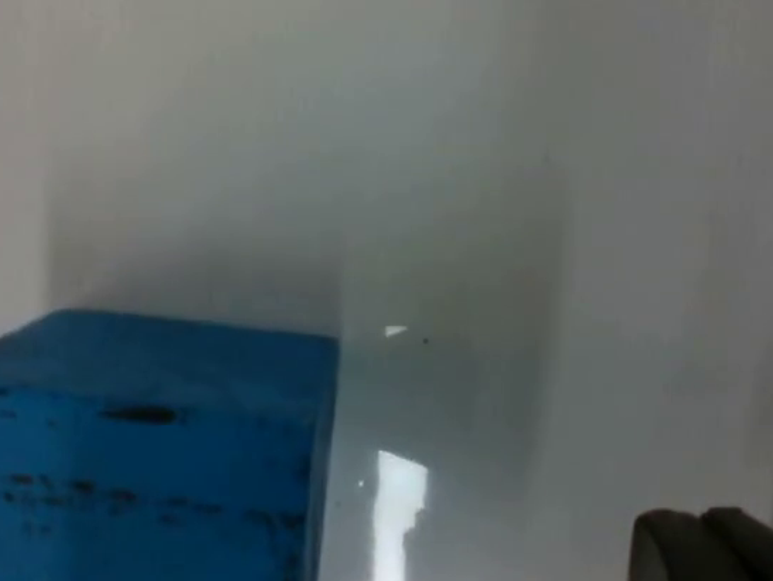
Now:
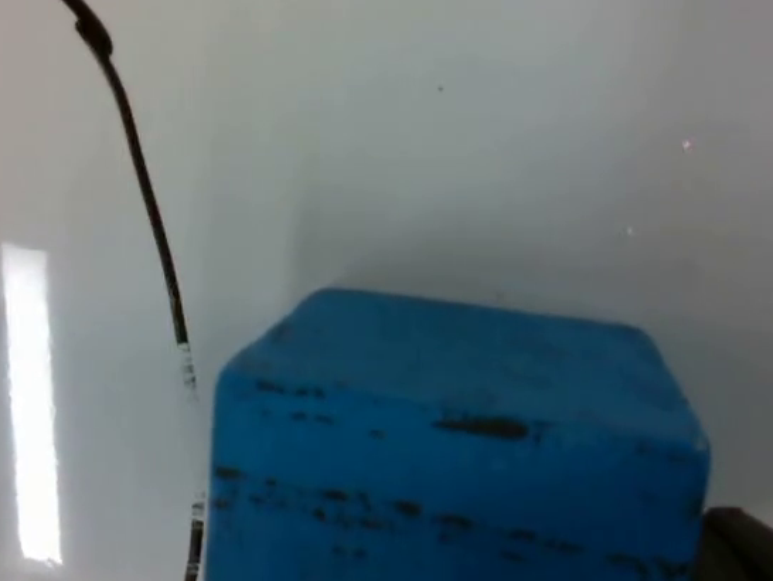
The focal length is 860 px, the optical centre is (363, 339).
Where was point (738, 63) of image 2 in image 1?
[156, 140]
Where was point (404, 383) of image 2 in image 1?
moved
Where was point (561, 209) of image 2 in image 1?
[35, 255]
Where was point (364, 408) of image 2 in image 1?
moved
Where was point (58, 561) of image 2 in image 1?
out of view
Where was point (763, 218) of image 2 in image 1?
[190, 263]
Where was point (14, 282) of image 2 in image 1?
out of view
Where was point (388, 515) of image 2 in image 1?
moved
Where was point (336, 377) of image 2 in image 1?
moved
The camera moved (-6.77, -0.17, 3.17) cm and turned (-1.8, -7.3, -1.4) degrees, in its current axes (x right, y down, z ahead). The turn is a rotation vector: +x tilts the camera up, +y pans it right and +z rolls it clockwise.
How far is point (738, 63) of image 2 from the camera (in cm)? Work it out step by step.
Same point in image 1: (156, 140)
Lens distortion: small
With the camera's turn undone = (156, 140) rotated by (1.8, 7.3, 1.4) degrees = (273, 112)
Parallax in x = 273 - 738 = -465 px
Pixels from centre = 273 - 363 = -90 px
Depth = (focal length * move right - pixels from centre * move ahead) / parallax = (860 * (-6.77) - (-90) * 3.17) / (-465) = (-5822.2 - (-285.3)) / (-465) = -5536.9 / (-465) = 11.9 cm
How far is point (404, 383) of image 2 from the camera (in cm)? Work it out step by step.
Same point in image 1: it moved, so can't triangulate
Depth ≈ 9.6 cm
